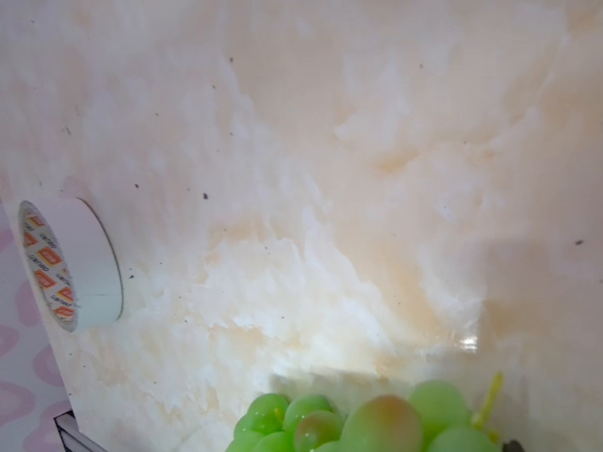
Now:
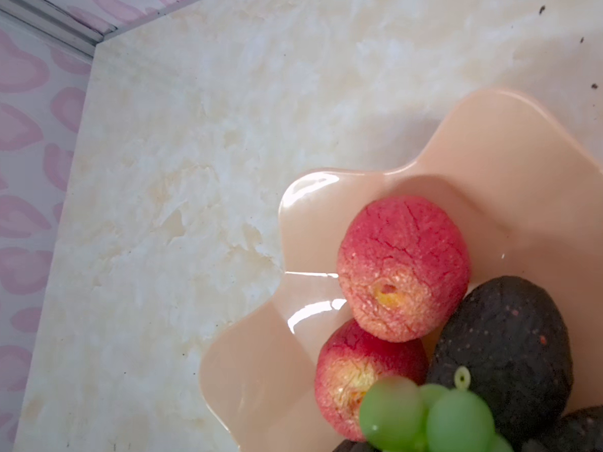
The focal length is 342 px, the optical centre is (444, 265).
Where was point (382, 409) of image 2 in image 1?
moved
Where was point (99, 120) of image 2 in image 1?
out of view
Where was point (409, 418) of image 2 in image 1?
moved
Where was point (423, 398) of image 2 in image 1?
moved
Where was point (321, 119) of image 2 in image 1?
out of view
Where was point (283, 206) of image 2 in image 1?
out of view
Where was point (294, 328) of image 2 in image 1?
out of view
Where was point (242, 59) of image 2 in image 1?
out of view
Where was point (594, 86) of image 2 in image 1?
out of view
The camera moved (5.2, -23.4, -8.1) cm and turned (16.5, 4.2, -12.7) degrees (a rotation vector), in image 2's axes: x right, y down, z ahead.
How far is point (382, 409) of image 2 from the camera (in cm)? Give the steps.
In image 1: it moved, so can't triangulate
Depth by eye ≈ 8.8 cm
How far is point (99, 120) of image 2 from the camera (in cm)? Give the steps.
In image 1: out of view, so can't triangulate
Depth by eye ≈ 41.7 cm
